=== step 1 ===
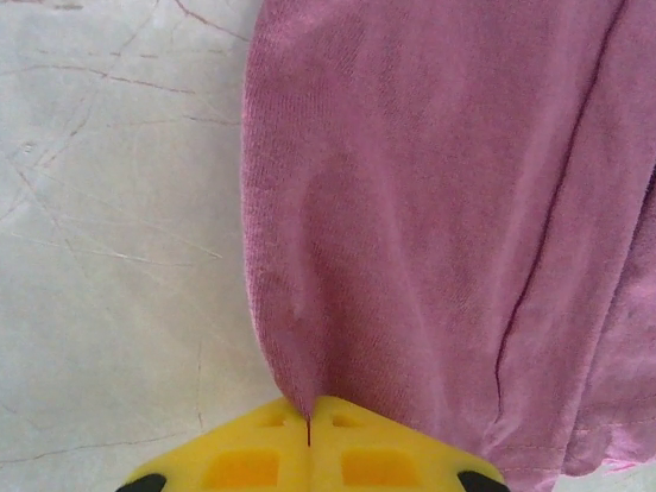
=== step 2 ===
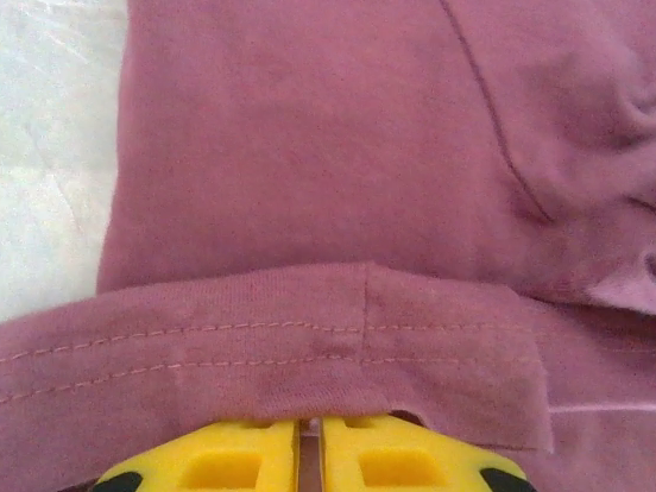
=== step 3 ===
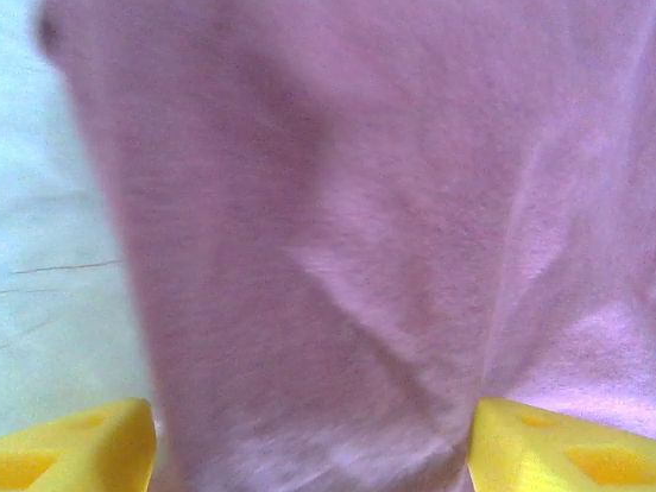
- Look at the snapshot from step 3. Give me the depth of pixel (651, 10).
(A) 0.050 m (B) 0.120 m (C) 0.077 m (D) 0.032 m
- B
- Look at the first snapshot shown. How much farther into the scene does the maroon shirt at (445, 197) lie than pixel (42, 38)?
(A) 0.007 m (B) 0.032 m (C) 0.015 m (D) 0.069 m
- B
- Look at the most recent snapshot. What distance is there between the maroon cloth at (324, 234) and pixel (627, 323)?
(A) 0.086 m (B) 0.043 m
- A
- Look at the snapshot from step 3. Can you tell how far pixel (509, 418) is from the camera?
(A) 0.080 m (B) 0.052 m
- A
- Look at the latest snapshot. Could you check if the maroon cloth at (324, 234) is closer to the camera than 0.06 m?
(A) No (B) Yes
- A
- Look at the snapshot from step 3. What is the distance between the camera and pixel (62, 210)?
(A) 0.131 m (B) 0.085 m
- B
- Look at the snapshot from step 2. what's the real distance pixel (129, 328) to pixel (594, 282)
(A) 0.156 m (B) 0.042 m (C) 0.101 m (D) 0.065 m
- C
